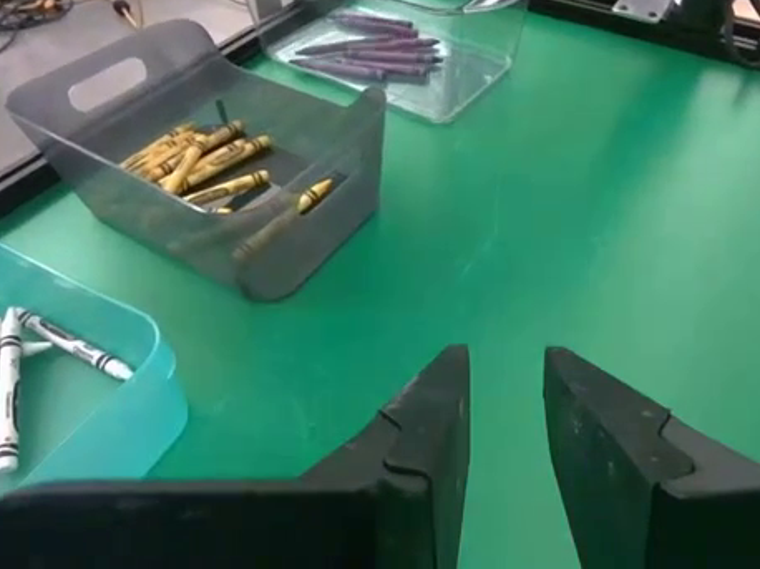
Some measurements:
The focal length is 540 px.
Q1. Is the grey bin at [158, 80] broader than 110 mm?
A1. yes

Q2. in the photo, does the grey bin at [158, 80] have to go down or up to get to the yellow crayon at [249, 181]?
A2. down

Q3. To get to the grey bin at [158, 80], which way along the depth axis does the blue bin at [102, 425] move, closer to the camera or farther from it?
A3. farther

Q4. Answer up or down. In the frame, which way is the purple crayon at [367, 73] from the blue bin at [102, 425]?
A4. up

Q5. Which way across the photo must the yellow crayon at [249, 181] be dragged so that it reaches the purple crayon at [367, 73]? Answer right or left.
A5. right

